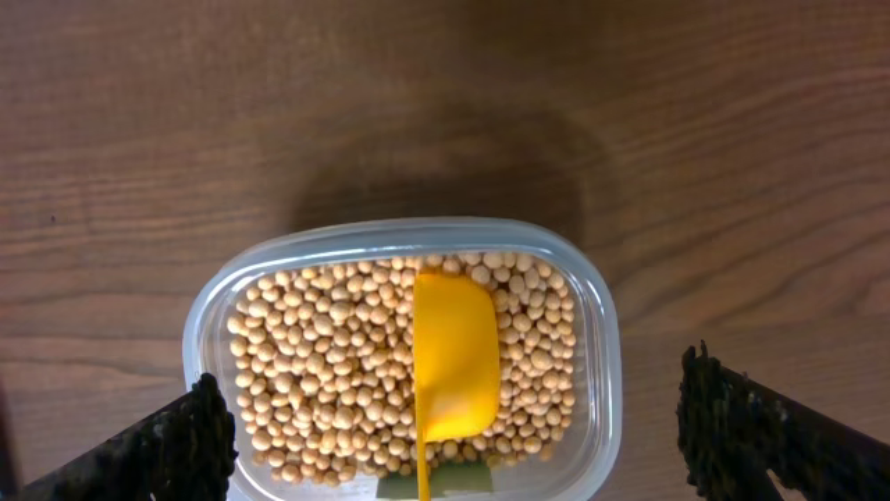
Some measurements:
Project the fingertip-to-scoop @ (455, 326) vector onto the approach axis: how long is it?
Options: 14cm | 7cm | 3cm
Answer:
7cm
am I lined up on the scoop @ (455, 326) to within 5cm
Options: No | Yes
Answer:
Yes
